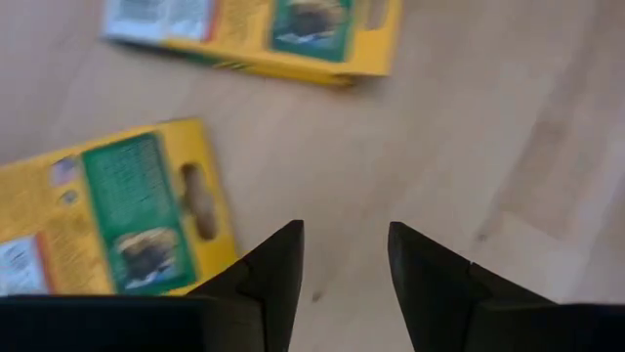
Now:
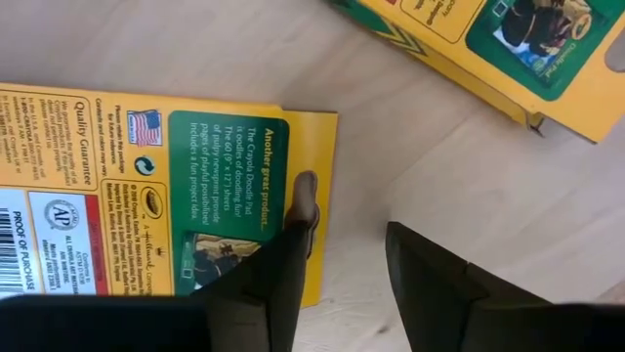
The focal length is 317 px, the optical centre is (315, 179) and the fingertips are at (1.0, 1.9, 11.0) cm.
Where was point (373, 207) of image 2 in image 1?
[264, 179]
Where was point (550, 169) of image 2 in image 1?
[385, 111]
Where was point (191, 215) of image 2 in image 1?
[111, 223]
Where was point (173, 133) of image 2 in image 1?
[83, 167]
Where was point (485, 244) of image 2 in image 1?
[369, 186]
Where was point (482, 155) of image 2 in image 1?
[330, 118]
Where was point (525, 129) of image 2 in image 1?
[349, 89]
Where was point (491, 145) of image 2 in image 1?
[333, 109]
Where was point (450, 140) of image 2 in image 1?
[302, 116]
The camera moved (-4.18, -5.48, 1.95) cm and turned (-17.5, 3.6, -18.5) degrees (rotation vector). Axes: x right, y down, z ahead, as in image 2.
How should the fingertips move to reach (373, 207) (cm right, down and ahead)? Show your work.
Match in image 1: (264, 179)
Lens distortion: small
Corrected for the turn = (264, 179) rotated by (17.5, -3.6, 18.5) degrees = (259, 59)
Parallax in y = 59 - 207 = -148 px
Pixels from centre = 59 - 179 = -120 px
Depth = (focal length * move down - pixels from centre * move ahead) / parallax = (317 * (-5.48) - (-120) * 1.95) / (-148) = (-1737.16 - (-234)) / (-148) = -1503.16 / (-148) = 10.2 cm
Right of the camera = (x - centre x) * depth / focal length = (373 - 315) * 10.2 / 317 = 1.9 cm
Down from the camera = (y - centre y) * depth / focal length = (207 - 179) * 10.2 / 317 = 0.9 cm
From the fingertips = (right, down, depth) - fingertips = (1.9, 0.9, 10.2) - (1.0, 1.9, 11.0) = (0.9, -1.0, -0.8) cm
Between the fingers? maybe
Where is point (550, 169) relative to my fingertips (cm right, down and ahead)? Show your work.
Match in image 1: (385, 111)
Lens distortion: small
Corrected for the turn = (385, 111) rotated by (17.5, -3.6, 18.5) degrees = (407, 29)
Parallax in x = 407 - 550 = -143 px
Pixels from centre = 407 - 315 = 92 px
Depth = (focal length * move right - pixels from centre * move ahead) / parallax = (317 * (-4.18) - 92 * 1.95) / (-143) = (-1325.06 - 179.4) / (-143) = -1504.46 / (-143) = 10.5 cm
Right of the camera = (x - centre x) * depth / focal length = (550 - 315) * 10.5 / 317 = 7.8 cm
Down from the camera = (y - centre y) * depth / focal length = (169 - 179) * 10.5 / 317 = -0.3 cm
From the fingertips = (right, down, depth) - fingertips = (7.8, -0.3, 10.5) - (1.0, 1.9, 11.0) = (6.8, -2.2, -0.5) cm
Between the fingers? no
